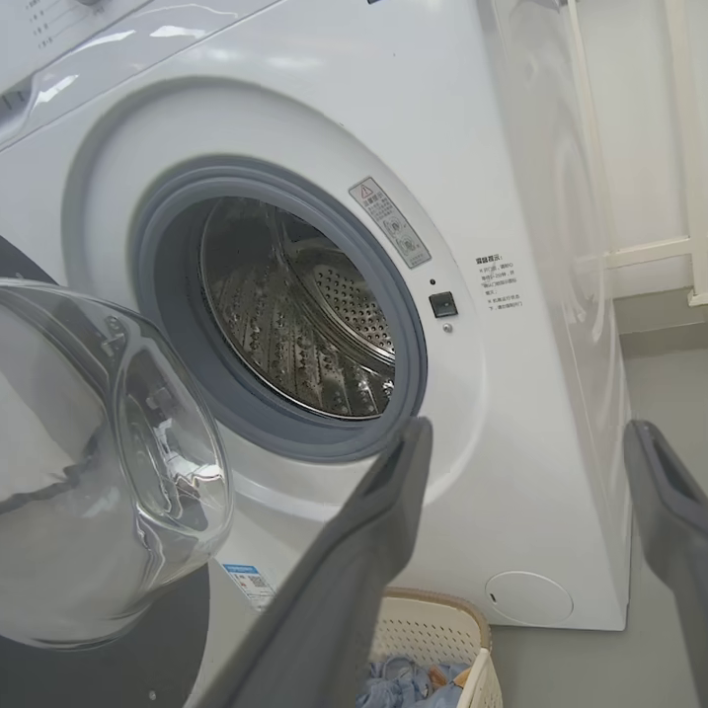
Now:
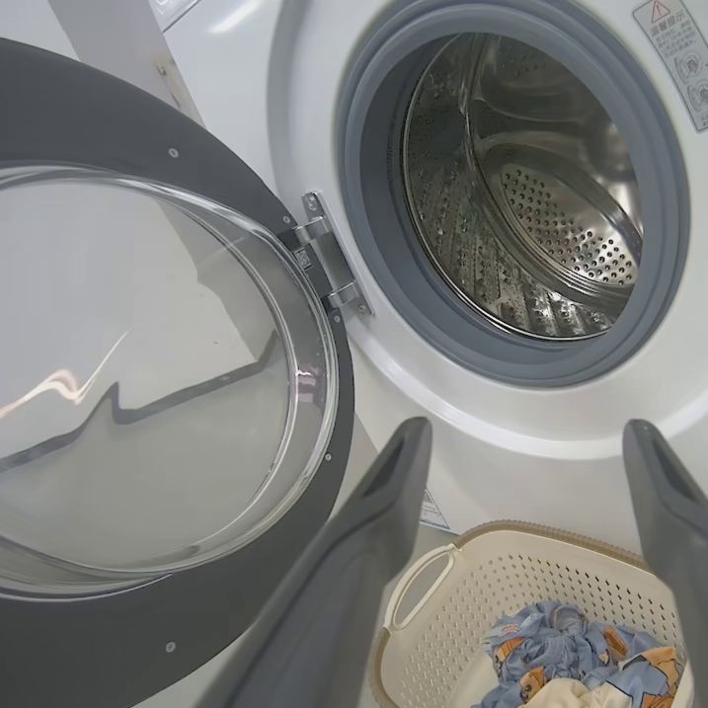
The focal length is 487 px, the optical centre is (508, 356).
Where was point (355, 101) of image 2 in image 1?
[147, 239]
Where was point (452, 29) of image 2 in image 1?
[221, 192]
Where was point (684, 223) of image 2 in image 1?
[418, 329]
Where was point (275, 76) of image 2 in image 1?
[71, 218]
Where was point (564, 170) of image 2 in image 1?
hidden
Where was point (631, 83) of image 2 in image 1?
[359, 235]
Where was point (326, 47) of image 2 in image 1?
[117, 197]
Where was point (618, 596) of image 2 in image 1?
[431, 638]
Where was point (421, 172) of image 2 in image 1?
[226, 283]
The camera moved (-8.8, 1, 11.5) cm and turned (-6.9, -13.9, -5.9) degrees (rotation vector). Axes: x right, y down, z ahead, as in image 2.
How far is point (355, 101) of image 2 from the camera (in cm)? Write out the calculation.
Same point in image 1: (147, 239)
Lens distortion: small
Without the rotation = (147, 239) rotated by (6.9, 13.9, 5.9) degrees = (310, 167)
Parallax in y = 167 - 101 = 66 px
Pixels from centre = 167 - 356 = -189 px
Depth = (focal length * move down - pixels from centre * move ahead) / parallax = (487 * 1 - (-189) * 11.5) / 66 = (487 - (-2173.5)) / 66 = 2660.5 / 66 = 40.3 cm
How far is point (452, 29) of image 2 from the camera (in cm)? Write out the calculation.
Same point in image 1: (221, 192)
Lens distortion: too large to triangulate
Estimated depth ~ 32.9 cm
